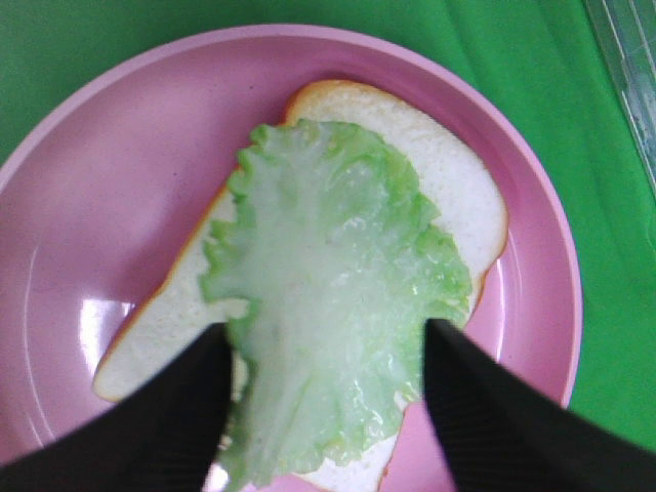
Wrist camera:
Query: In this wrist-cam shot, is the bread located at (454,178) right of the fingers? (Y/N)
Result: Y
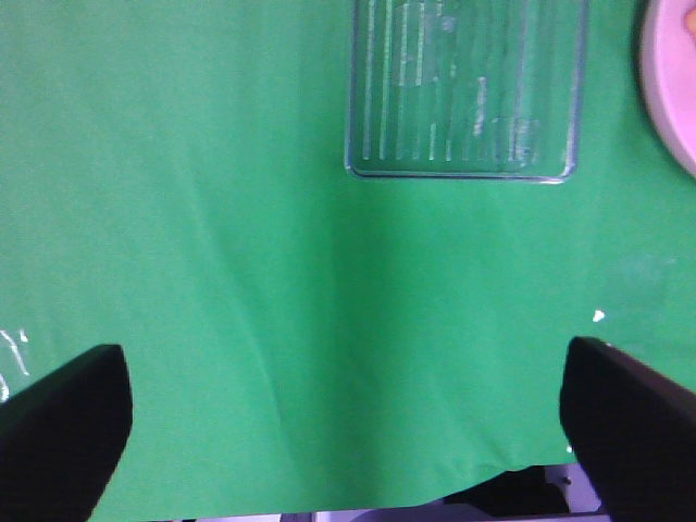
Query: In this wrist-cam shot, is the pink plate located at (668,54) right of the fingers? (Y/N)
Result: Y
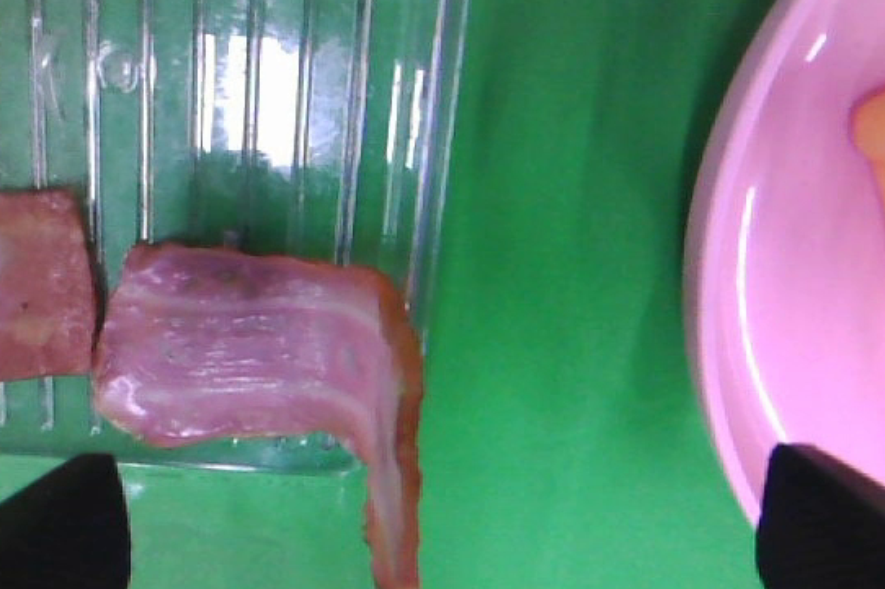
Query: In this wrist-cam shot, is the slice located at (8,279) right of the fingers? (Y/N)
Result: N
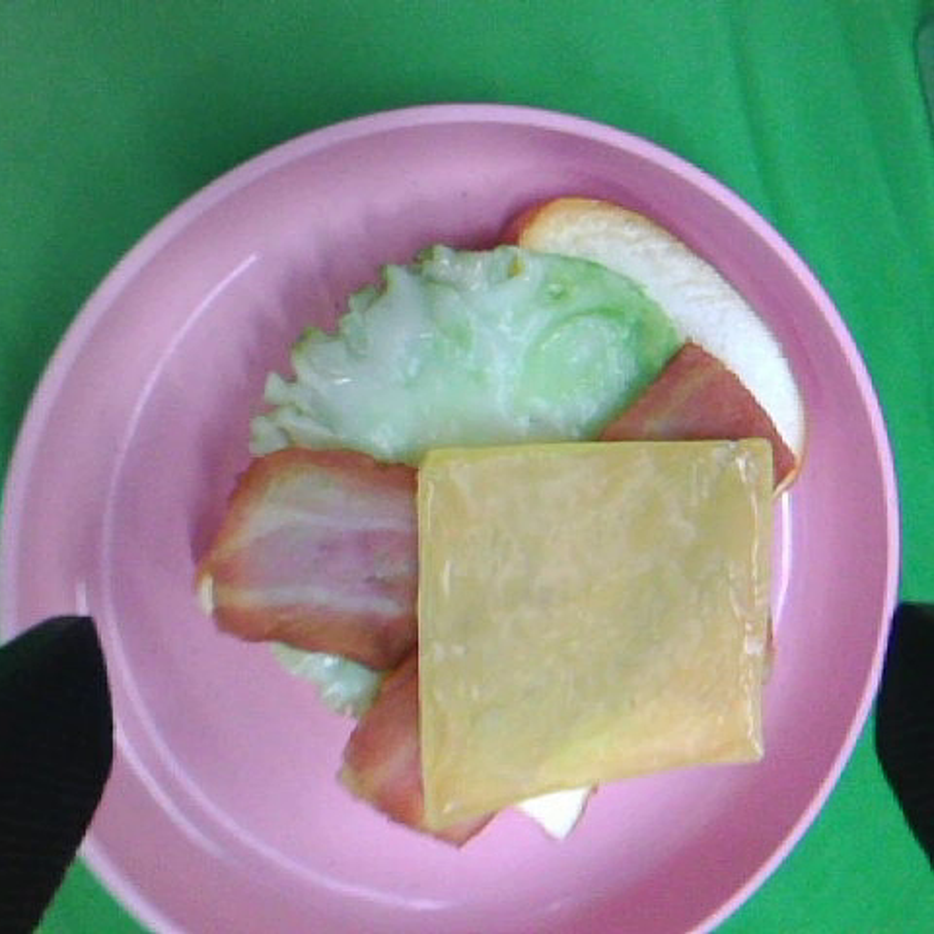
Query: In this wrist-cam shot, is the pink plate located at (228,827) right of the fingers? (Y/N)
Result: N
